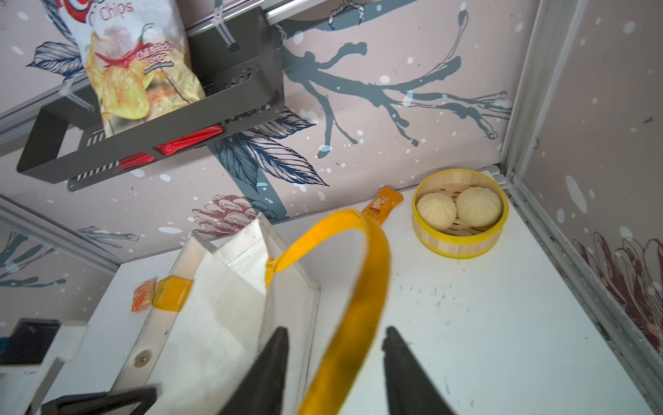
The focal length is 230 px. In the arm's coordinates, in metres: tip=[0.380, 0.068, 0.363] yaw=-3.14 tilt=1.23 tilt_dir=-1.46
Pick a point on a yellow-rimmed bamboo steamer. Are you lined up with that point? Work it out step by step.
Yellow-rimmed bamboo steamer: pixel (459, 248)
Where the gripper would land if lowered vertically: (333, 338)
Gap right in the picture ≈ 0.147 m
Gap up in the picture ≈ 0.208 m
Picture right, in the arm's axes = (cos(yaw), sin(yaw)) = (cos(-3.14), sin(-3.14)) = (-1.000, -0.002)
Picture up, in the arm's axes = (-sin(yaw), cos(yaw)) = (0.002, -1.000)
Move = gap right × picture right + gap up × picture up = 0.147 × (-1.000, -0.002) + 0.208 × (0.002, -1.000) = (-0.147, -0.208) m
Target = tip + move = (0.380, 0.068) + (-0.147, -0.208) = (0.233, -0.140) m
Distance to move = √((-0.147)² + (-0.208)²) = 0.255 m
Lined up (within 0.02 m)? 0.255 ≥ 0.02, so no
